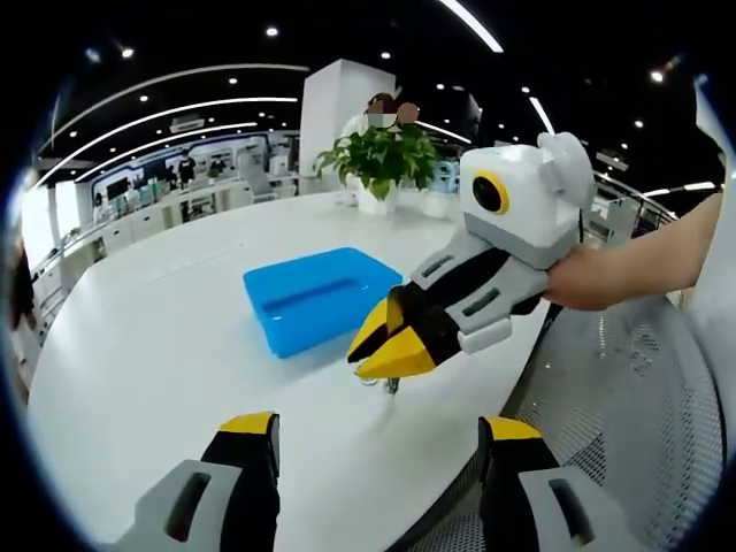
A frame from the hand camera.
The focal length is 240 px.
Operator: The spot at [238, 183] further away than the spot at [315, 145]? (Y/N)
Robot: N
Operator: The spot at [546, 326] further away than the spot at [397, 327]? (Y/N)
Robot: Y
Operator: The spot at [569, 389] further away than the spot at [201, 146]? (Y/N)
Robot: N
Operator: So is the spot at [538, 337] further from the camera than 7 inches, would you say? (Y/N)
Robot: Y
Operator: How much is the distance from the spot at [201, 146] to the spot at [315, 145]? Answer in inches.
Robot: 114.5
